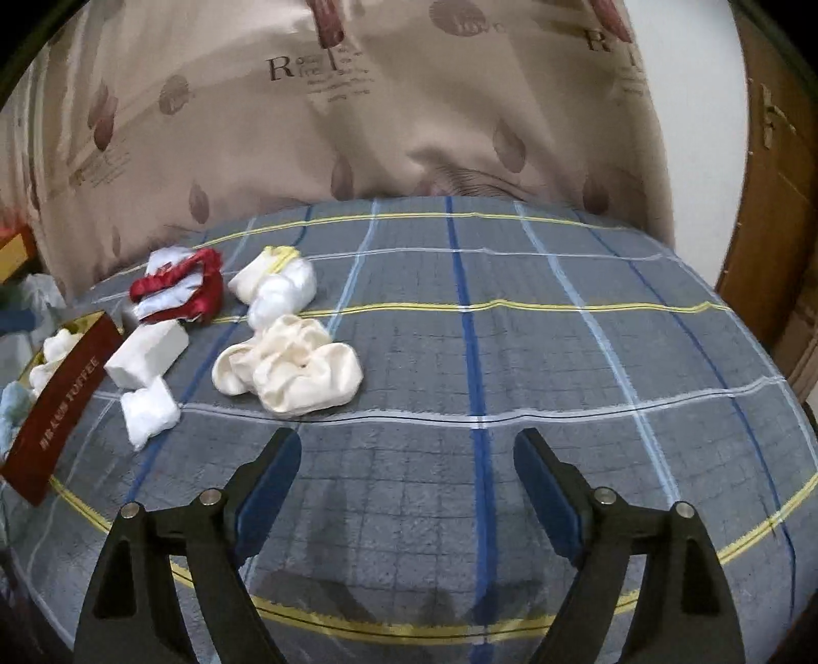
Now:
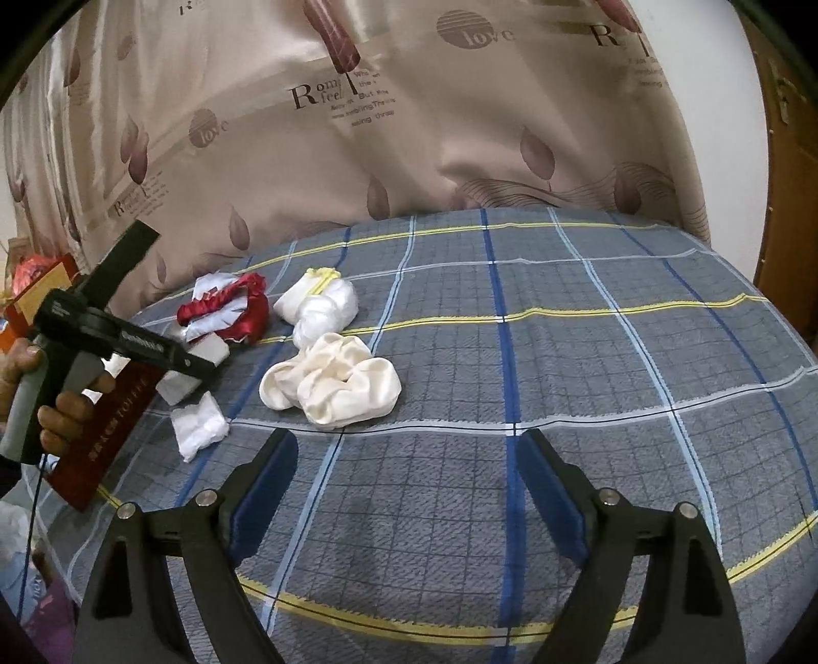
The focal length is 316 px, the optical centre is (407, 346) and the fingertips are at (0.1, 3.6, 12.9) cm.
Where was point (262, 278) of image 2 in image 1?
[218, 254]
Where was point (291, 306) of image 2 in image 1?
[247, 285]
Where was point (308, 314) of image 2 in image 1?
[265, 294]
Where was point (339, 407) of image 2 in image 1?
[298, 394]
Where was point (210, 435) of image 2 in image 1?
[161, 422]
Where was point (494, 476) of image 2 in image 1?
[462, 471]
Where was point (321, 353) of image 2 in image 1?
[279, 336]
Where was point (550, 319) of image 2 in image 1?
[515, 312]
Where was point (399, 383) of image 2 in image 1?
[360, 371]
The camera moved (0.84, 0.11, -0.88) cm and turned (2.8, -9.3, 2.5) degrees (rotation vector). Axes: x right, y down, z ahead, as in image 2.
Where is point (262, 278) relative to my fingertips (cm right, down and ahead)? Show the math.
Same point in image 1: (218, 254)
Lens distortion: too large to triangulate
Estimated depth ≈ 30.2 cm
Right of the camera ≈ -15.3 cm
Down from the camera ≈ -7.2 cm
Offset = (right, down, depth) − fingertips = (-15.3, -7.2, 30.2) − (0.1, 3.6, 12.9) = (-15.4, -10.8, 17.3) cm
Between the fingers? no
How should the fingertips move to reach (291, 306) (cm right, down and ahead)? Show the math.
Same point in image 1: (247, 285)
Lens distortion: too large to triangulate
Estimated depth ≈ 31.0 cm
Right of the camera ≈ -12.0 cm
Down from the camera ≈ -4.2 cm
Offset = (right, down, depth) − fingertips = (-12.0, -4.2, 31.0) − (0.1, 3.6, 12.9) = (-12.1, -7.8, 18.1) cm
Between the fingers? no
